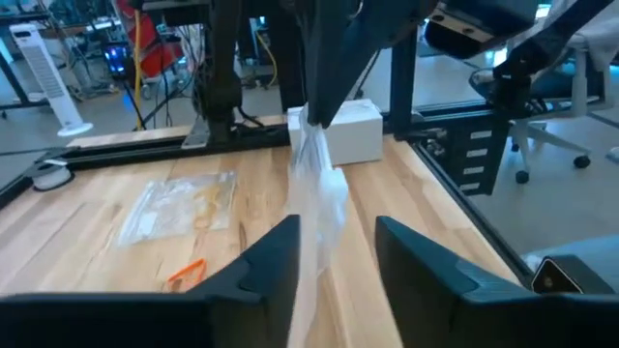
Am I, at my fingertips, closer than 200 mm to the white box at (355, 129)? Reply YES or NO. NO
